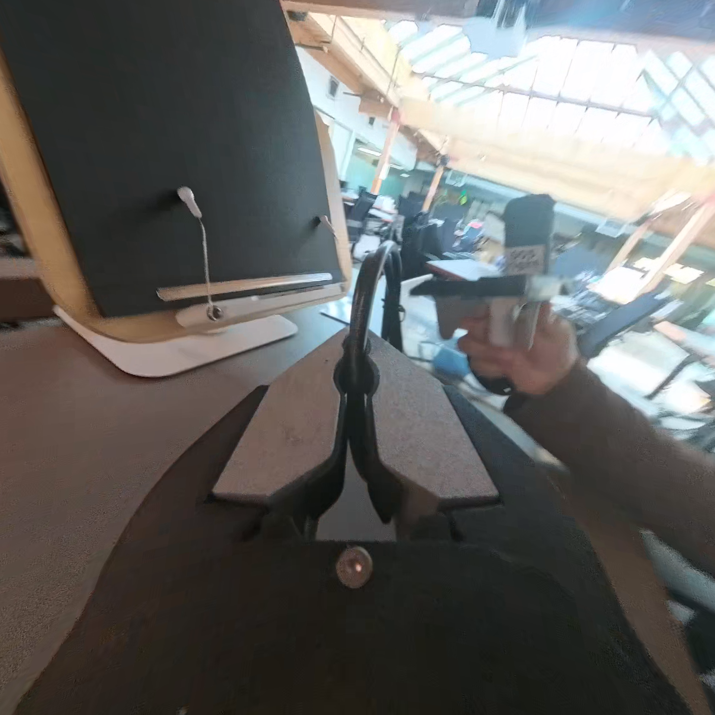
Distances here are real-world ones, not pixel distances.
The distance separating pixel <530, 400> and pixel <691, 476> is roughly 14.8 cm.
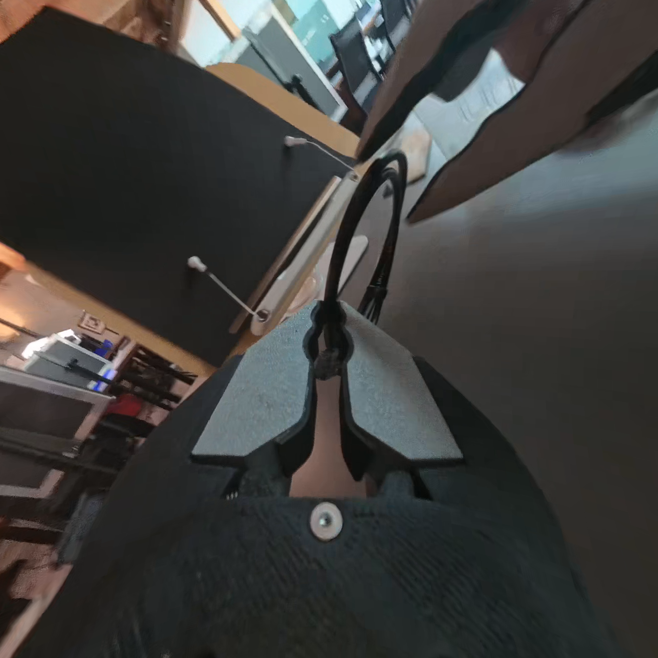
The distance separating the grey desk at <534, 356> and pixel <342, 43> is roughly 284.1 cm.
